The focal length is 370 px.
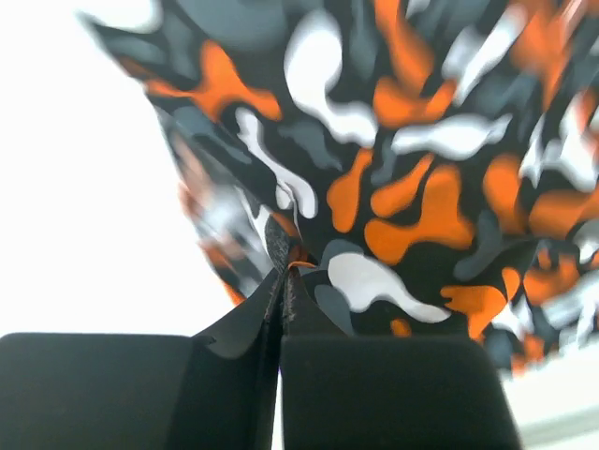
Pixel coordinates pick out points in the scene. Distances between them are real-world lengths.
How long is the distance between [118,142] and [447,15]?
209mm

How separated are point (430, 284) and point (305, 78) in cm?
16.1

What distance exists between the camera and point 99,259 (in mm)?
259

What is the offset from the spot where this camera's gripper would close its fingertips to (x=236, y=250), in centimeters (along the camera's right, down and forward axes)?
(-3.7, -0.1, 10.9)

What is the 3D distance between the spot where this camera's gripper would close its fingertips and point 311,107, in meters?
0.110

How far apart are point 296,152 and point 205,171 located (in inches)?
2.30

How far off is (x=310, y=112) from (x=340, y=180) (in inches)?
1.79

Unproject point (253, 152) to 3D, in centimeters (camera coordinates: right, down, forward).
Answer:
(-2.7, -4.6, 22.4)

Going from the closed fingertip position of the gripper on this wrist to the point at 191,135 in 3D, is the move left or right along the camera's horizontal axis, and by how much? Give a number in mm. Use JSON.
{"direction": "left", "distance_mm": 58}

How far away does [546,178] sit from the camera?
0.790ft

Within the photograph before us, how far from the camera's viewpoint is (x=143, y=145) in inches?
9.33

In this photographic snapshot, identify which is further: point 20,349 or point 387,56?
point 387,56

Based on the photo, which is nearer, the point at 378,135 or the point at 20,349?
the point at 20,349

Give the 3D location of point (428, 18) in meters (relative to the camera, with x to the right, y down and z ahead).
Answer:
(0.071, -0.115, 0.200)

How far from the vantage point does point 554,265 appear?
0.264 meters

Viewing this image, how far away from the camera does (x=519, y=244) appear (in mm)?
255

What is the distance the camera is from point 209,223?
0.823 feet

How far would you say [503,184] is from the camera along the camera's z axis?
24.2 centimetres

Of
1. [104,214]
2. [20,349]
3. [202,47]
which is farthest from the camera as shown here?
[104,214]

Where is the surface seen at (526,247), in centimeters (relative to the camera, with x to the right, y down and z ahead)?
(16.0, 1.3, 25.6)

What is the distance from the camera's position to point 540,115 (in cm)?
22.5

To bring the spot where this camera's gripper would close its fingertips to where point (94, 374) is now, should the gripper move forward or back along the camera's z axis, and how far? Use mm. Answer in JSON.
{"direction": "back", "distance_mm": 117}

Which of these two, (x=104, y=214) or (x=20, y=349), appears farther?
(x=104, y=214)

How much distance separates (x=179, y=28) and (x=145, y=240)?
0.137 m

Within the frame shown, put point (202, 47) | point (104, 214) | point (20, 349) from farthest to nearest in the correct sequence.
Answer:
point (104, 214) → point (202, 47) → point (20, 349)

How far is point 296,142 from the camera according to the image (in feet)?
0.731

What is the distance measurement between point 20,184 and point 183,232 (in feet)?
0.354
